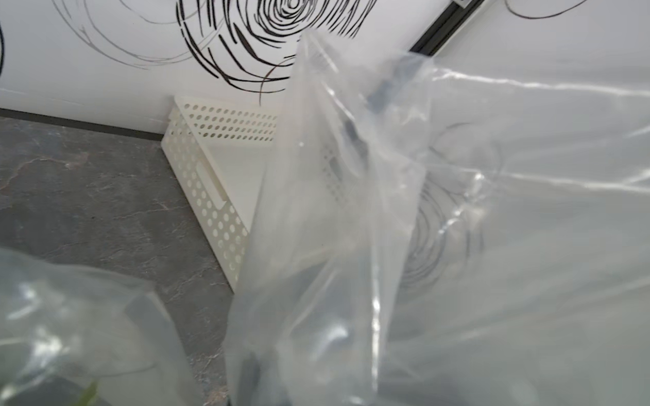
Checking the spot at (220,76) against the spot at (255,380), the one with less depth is the spot at (255,380).
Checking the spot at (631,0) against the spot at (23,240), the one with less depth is the spot at (23,240).
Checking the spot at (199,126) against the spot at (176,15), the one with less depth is the spot at (176,15).
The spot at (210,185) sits 39.4 centimetres from the camera.
